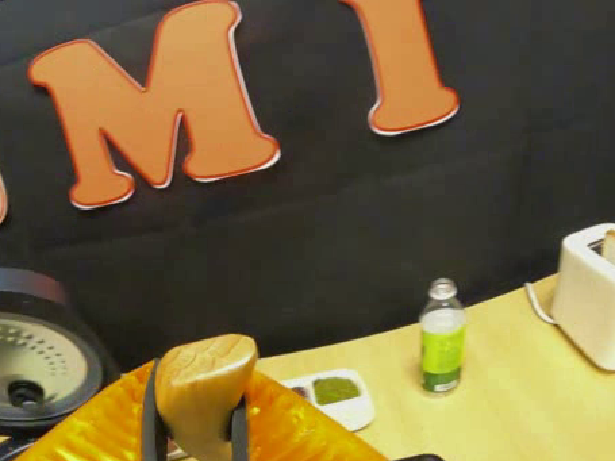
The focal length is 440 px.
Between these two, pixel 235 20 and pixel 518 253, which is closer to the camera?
pixel 235 20

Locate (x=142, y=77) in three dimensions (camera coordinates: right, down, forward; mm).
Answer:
(-256, -276, 615)

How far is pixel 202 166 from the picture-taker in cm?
68.7

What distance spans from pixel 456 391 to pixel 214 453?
1.889 ft

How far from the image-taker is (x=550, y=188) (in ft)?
2.546

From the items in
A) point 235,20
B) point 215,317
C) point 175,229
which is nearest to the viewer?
point 235,20

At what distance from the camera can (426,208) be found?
75.9 cm

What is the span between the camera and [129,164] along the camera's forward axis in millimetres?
672

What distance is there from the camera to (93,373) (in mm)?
383

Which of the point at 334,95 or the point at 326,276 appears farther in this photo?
the point at 326,276

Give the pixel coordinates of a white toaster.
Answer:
[611, 310]

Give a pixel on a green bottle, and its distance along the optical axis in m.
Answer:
[441, 348], 0.551 m

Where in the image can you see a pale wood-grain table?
(535,418)

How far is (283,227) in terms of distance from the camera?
74.4 centimetres

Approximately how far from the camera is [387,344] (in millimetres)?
769

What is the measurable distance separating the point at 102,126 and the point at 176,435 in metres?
0.661

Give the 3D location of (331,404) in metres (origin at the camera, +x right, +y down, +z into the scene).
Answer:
(0.052, 0.302, 0.620)

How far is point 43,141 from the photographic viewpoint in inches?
25.14

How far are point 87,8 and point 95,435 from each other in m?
0.733

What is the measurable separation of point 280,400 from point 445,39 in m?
0.717
